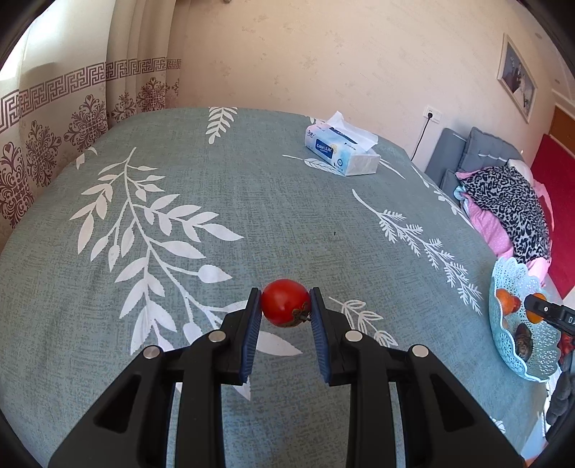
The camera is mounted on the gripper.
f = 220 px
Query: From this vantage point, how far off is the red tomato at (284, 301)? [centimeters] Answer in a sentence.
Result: Along the camera's viewing axis, the red tomato at (284, 301) is 10.9 cm out.
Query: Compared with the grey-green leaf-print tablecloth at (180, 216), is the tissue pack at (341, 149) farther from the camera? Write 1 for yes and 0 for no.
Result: 1
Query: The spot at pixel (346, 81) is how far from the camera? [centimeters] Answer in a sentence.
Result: The distance between the lens and the spot at pixel (346, 81) is 95.7 cm.
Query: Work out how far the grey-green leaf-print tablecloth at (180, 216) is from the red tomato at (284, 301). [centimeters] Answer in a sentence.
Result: As the crow flies, the grey-green leaf-print tablecloth at (180, 216) to the red tomato at (284, 301) is 16.8 cm.
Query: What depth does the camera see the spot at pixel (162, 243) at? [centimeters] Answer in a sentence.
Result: In camera coordinates, the spot at pixel (162, 243) has a depth of 19.1 cm.
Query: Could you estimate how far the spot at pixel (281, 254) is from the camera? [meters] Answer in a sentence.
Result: The depth of the spot at pixel (281, 254) is 0.214 m.
